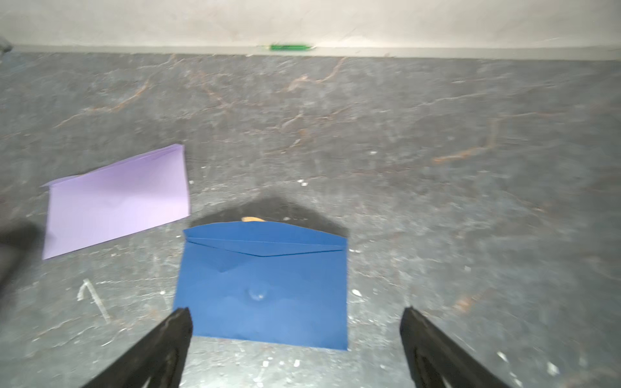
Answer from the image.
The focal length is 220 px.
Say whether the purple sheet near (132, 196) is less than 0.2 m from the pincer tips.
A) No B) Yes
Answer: A) No
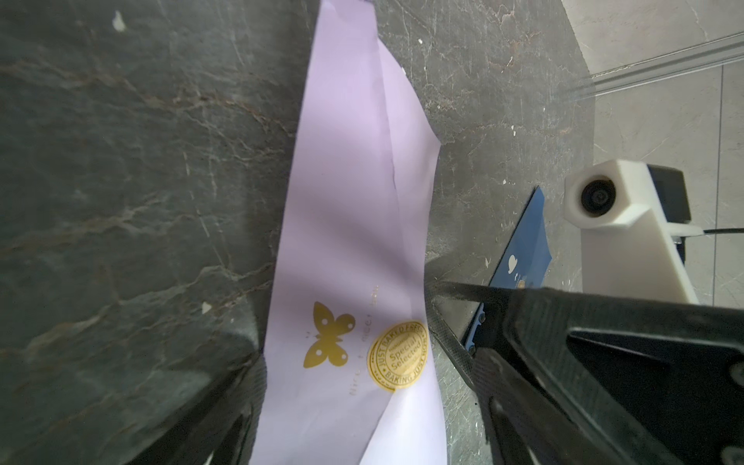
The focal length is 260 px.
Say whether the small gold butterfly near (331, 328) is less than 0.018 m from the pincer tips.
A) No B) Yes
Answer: A) No
